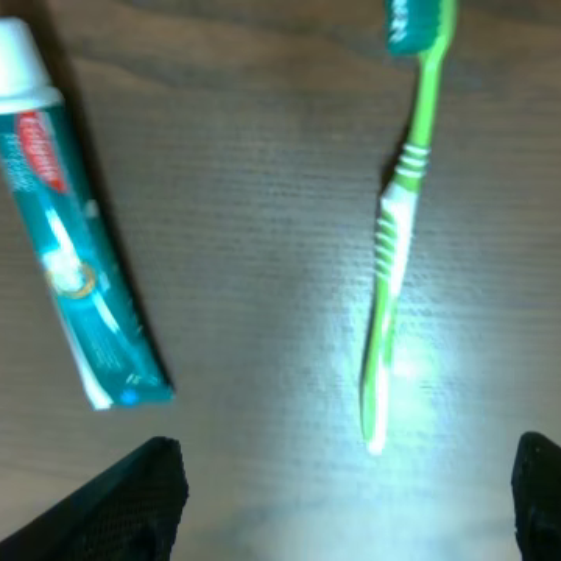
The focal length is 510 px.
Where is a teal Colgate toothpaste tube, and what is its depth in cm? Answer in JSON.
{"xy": [17, 103], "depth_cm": 14.0}
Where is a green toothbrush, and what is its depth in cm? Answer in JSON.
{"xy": [419, 39], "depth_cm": 14.5}
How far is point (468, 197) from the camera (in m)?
0.17
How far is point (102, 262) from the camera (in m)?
0.17
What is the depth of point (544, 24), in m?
0.14
